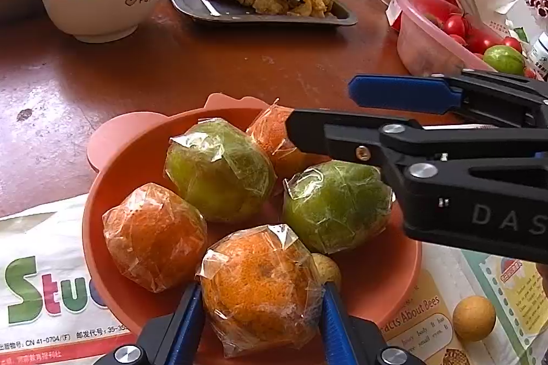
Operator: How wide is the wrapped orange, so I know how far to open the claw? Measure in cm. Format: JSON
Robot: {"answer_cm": 4.1}
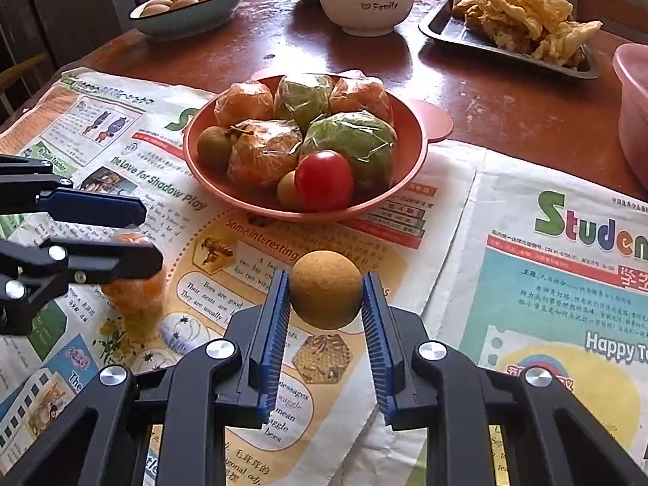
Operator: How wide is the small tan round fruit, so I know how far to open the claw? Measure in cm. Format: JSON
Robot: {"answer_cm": 2.4}
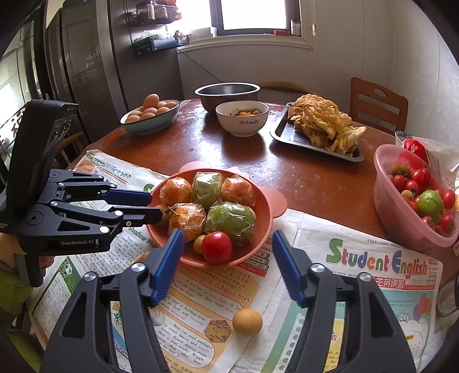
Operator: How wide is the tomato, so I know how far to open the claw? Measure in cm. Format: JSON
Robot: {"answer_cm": 2.8}
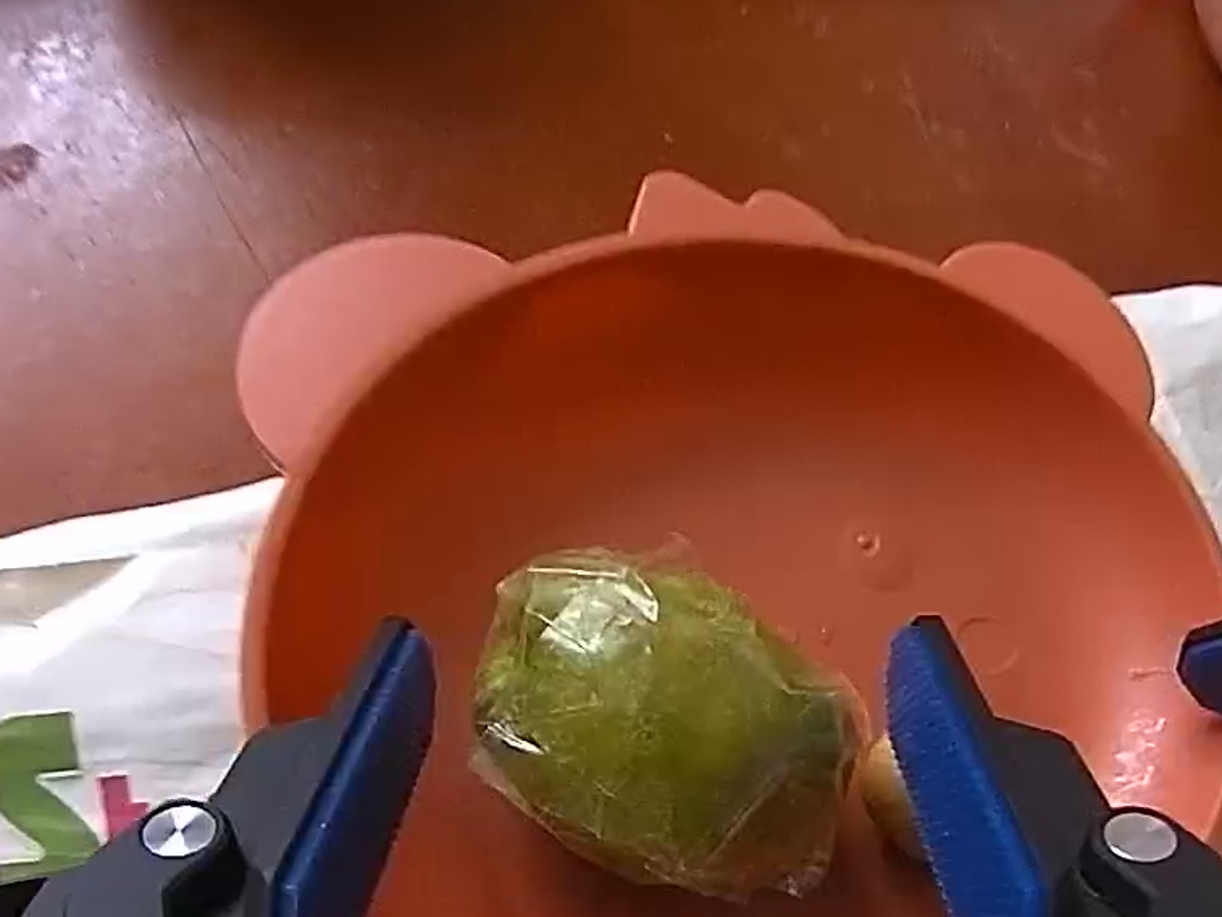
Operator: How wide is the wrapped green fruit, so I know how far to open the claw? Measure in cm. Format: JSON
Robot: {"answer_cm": 4.8}
